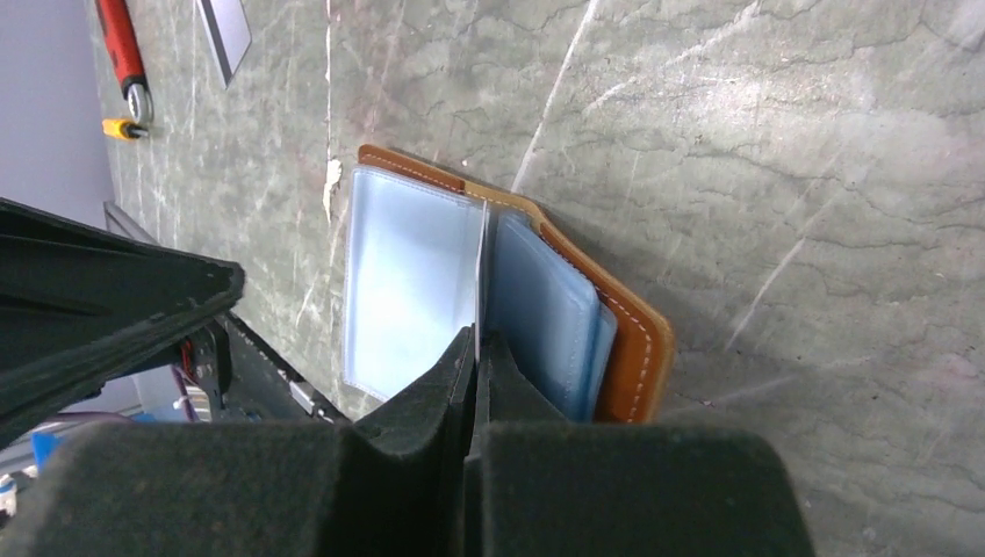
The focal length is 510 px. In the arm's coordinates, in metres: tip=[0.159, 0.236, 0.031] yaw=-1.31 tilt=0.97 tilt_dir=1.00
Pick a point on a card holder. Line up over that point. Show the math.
Card holder: pixel (443, 231)
Spot straight below the gripper: (532, 323)
Error right in the image ≈ -0.026 m
Error up in the image ≈ 0.029 m
Image right, in the arm's axes = (cos(yaw), sin(yaw)) = (cos(-1.31), sin(-1.31)) = (0.258, -0.966)
Image up, in the arm's axes = (-sin(yaw), cos(yaw)) = (0.966, 0.258)
Move = error right × image right + error up × image up = -0.026 × (0.258, -0.966) + 0.029 × (0.966, 0.258) = (0.021, 0.033) m
Goal = tip + move = (0.159, 0.236) + (0.021, 0.033) = (0.180, 0.269) m
Length of the move = √(0.021² + 0.033²) = 0.039 m
Lined up already (within 0.02 m)? 0.039 ≥ 0.02, so no
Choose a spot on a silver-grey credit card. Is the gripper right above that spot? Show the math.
Silver-grey credit card: pixel (234, 45)
Spot straight below the gripper: (532, 323)
Error right in the image ≈ -0.220 m
Error up in the image ≈ 0.120 m
Image right, in the arm's axes = (cos(yaw), sin(yaw)) = (cos(-1.31), sin(-1.31)) = (0.258, -0.966)
Image up, in the arm's axes = (-sin(yaw), cos(yaw)) = (0.966, 0.258)
Move = error right × image right + error up × image up = -0.220 × (0.258, -0.966) + 0.120 × (0.966, 0.258) = (0.059, 0.243) m
Goal = tip + move = (0.159, 0.236) + (0.059, 0.243) = (0.218, 0.479) m
Length of the move = √(0.059² + 0.243²) = 0.250 m
Lined up (within 0.02 m)? 0.250 ≥ 0.02, so no
